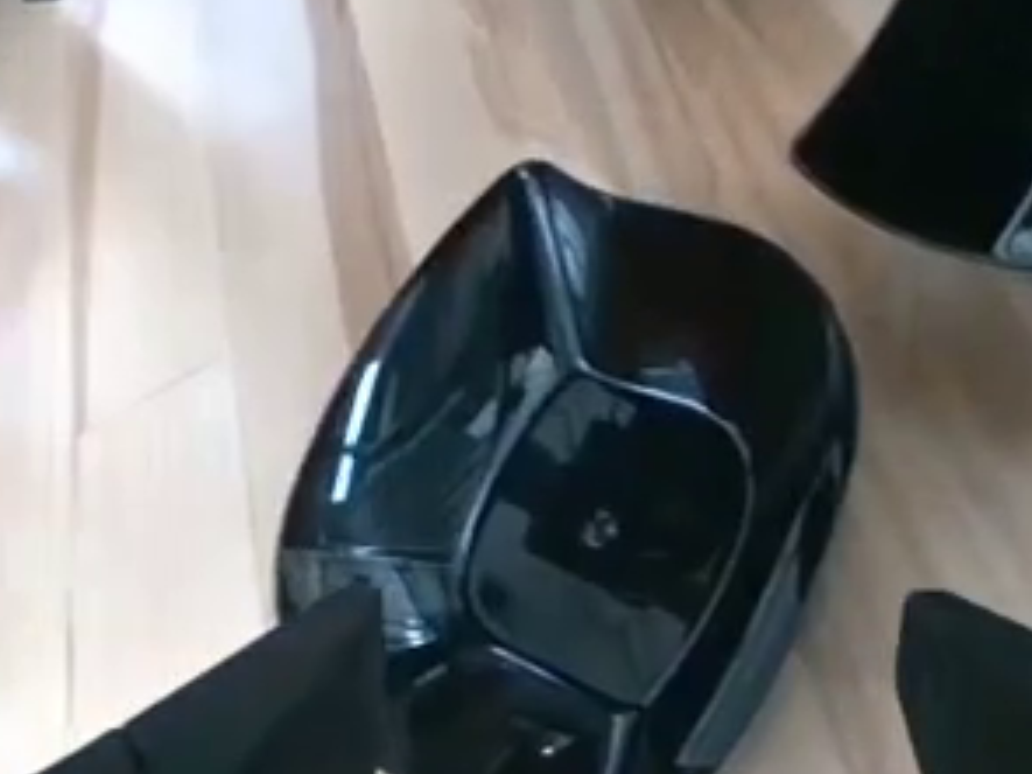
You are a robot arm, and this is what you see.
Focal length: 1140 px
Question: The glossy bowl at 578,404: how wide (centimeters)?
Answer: About 7.5 centimeters.

